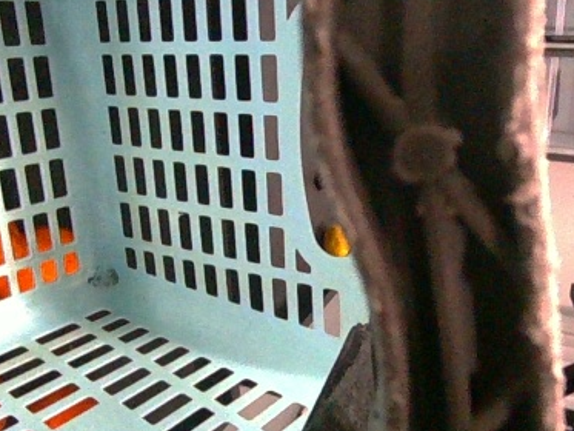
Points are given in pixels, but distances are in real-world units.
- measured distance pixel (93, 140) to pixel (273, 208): 12 cm
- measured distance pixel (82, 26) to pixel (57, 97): 4 cm
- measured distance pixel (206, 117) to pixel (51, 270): 13 cm
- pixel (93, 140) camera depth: 34 cm
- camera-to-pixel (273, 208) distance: 28 cm
